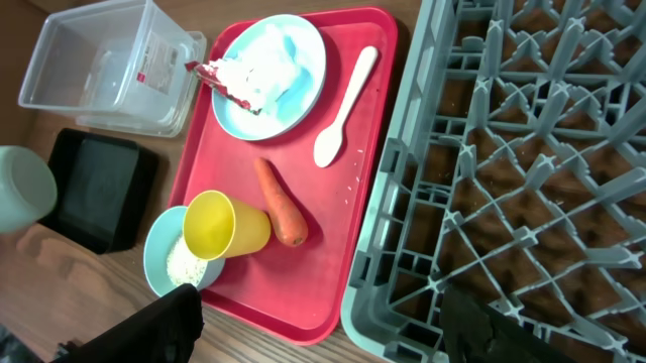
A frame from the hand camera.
**Which horizontal direction in the frame leads the large grey plastic dishwasher rack at (557, 91) to the yellow cup?**
Left.

**Horizontal direction for moving the yellow cup to the black tray at (104, 167)? (left/right)**
Left.

**in this photo, which way does the large grey plastic dishwasher rack at (557, 91) have to slide to end up at the carrot: right or left?**
Left.

**Is the yellow cup too wide for gripper fingers that max out at 13 cm? Return a boolean.**
False

**In the image, does the black tray at (104, 167) appear up or down from the yellow cup?**
Up.

**From the camera's point of view, does the large grey plastic dishwasher rack at (557, 91) need to move closer or farther to get to the yellow cup?**
Farther.

**Considering only the image's vertical axis, to reach the large grey plastic dishwasher rack at (557, 91), which way does the carrot need to move?**
Up.

**From where the camera sits, is the large grey plastic dishwasher rack at (557, 91) farther or closer than the black tray at (104, 167)?**
Closer.

